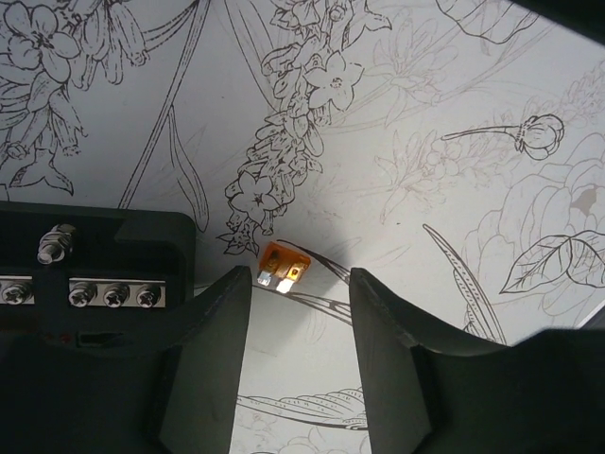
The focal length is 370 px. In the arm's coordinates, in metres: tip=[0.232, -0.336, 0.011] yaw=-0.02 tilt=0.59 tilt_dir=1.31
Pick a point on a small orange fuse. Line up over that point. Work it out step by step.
Small orange fuse: at (285, 265)
Spot straight below the gripper: (286, 268)
Gap right in the image: about 0.000 m
Gap up in the image: about 0.002 m
Image right, in the arm's axes = (cos(yaw), sin(yaw)) = (cos(-0.02), sin(-0.02)) = (1.000, -0.020)
Image up, in the arm's axes = (-sin(yaw), cos(yaw)) = (0.020, 1.000)
Move = gap right * image right + gap up * image up = 0.000 * (1.000, -0.020) + 0.002 * (0.020, 1.000) = (0.000, 0.002) m
Goal = tip + move = (0.232, -0.336) + (0.000, 0.002) = (0.232, -0.334) m
Distance to move = sqrt(0.000^2 + 0.002^2) = 0.002 m
Already lined up (within 0.02 m)? 0.002 < 0.02, so yes
